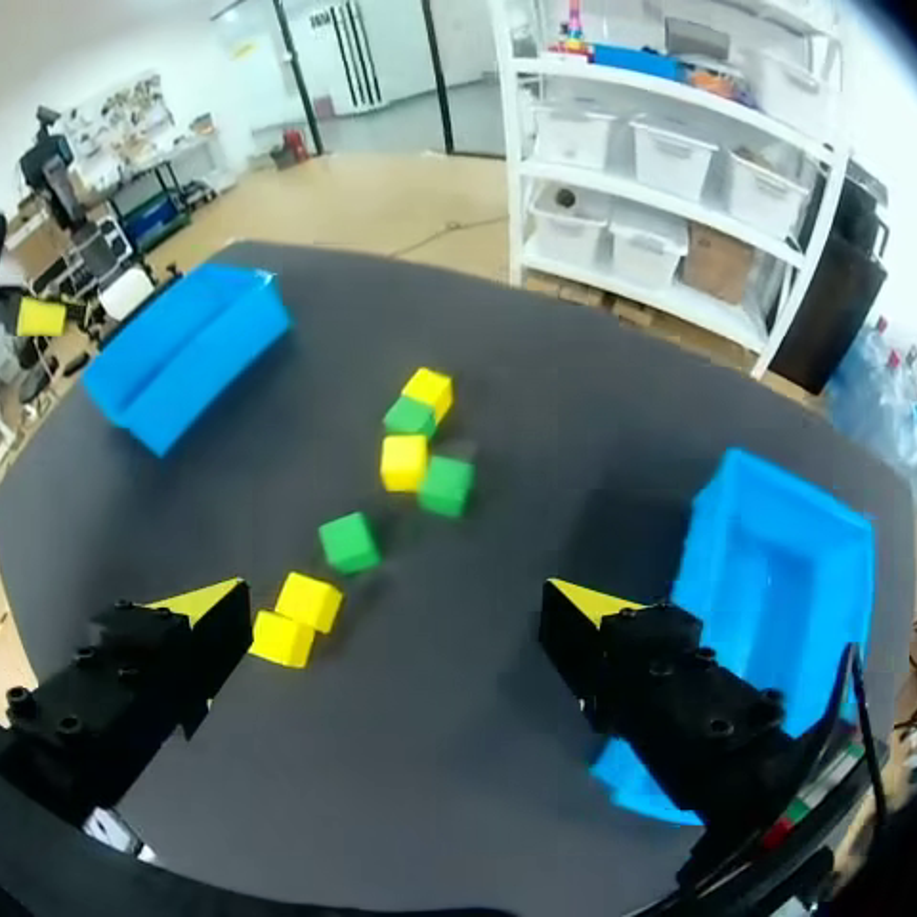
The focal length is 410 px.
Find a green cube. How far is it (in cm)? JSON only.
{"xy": [346, 545], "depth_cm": 25.7}
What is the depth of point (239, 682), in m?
0.236
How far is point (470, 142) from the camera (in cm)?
264.2
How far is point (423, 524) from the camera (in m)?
0.290
